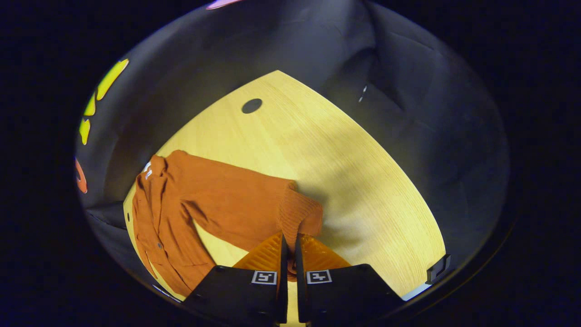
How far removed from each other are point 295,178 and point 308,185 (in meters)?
0.024

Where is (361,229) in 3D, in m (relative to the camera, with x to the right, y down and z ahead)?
(0.094, 0.095, 0.163)

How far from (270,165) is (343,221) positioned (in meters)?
0.151

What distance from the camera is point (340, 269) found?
62 millimetres

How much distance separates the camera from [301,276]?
6.4 centimetres

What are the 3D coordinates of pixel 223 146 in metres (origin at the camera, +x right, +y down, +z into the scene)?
(-0.148, -0.050, 0.290)

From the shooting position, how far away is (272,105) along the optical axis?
30.1cm

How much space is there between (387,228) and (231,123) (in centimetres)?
38.6

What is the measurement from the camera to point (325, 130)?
0.787ft

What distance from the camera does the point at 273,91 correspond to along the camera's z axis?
32.4 centimetres

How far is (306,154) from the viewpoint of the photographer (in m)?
0.230

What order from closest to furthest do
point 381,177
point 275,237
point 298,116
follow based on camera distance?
point 275,237 < point 381,177 < point 298,116

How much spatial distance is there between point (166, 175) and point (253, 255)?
0.359 meters

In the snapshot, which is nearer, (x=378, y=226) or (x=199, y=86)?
(x=378, y=226)

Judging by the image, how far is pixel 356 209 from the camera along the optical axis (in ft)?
0.581

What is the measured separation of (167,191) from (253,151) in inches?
10.11

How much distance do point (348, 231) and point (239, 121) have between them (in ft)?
1.067

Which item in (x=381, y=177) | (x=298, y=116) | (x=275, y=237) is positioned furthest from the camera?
(x=298, y=116)

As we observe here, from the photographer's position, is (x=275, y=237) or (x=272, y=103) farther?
(x=272, y=103)

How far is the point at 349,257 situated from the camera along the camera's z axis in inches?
5.95

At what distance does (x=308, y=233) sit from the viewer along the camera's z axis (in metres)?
0.139

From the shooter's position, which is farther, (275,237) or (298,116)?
(298,116)

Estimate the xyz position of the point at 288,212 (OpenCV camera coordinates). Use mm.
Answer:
(-3, 52, 141)
